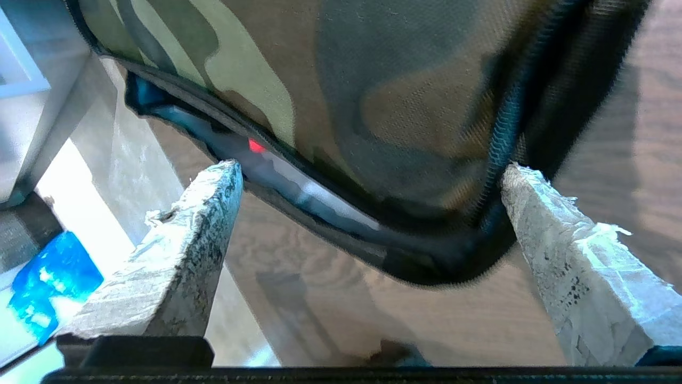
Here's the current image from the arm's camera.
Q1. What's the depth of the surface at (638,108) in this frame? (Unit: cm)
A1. 21.9 centimetres.

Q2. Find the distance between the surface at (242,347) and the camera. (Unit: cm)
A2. 86.5 centimetres.

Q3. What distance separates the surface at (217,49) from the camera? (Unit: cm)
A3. 18.3 centimetres.

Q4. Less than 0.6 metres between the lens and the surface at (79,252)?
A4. Nope.

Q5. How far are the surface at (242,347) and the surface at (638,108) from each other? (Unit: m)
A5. 0.897 metres.

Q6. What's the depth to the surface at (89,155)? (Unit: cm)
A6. 90.6 centimetres.

